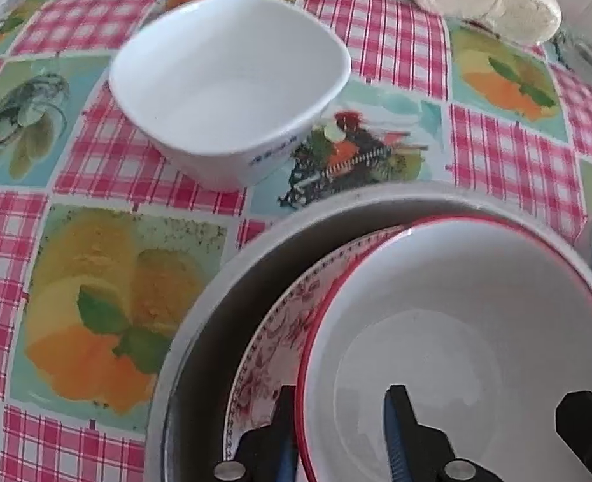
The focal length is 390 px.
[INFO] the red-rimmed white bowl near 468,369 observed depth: 0.14 m
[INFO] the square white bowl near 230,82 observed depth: 0.24 m
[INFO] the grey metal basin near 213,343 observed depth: 0.13 m
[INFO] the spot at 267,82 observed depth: 0.24 m
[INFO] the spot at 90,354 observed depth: 0.18 m
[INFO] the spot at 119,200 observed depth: 0.21 m
